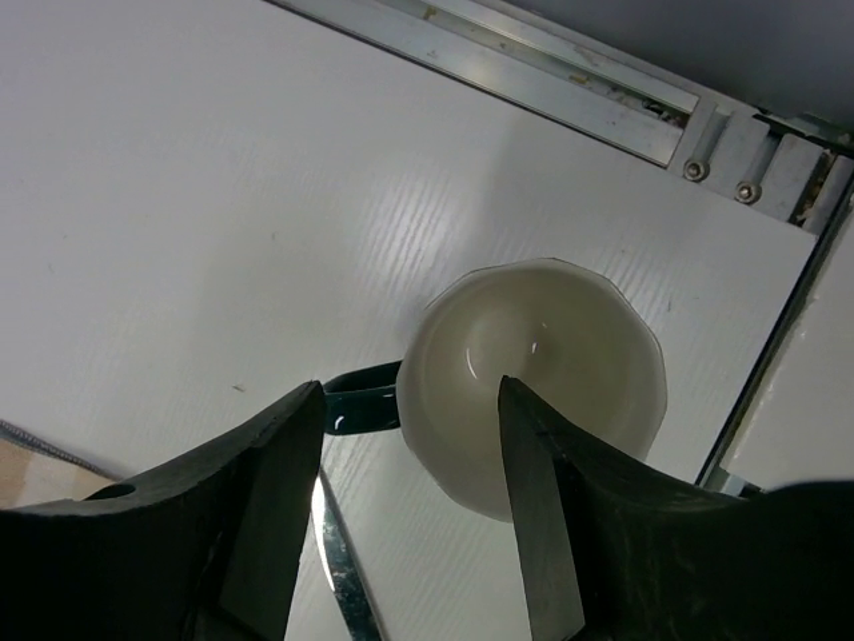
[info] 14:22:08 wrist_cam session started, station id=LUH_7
Is the target, the handle near (360, 401), left or right of where the fingers are?
Answer:
left
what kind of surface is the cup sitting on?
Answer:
it's on a white tabletop with a faint streaky grain.
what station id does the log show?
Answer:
LUH_7
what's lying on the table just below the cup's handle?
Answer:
a thin, shiny metal piece that looks like a utensil is lying just below the handle.
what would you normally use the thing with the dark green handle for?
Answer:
it's normally used for drinking things like coffee or tea.
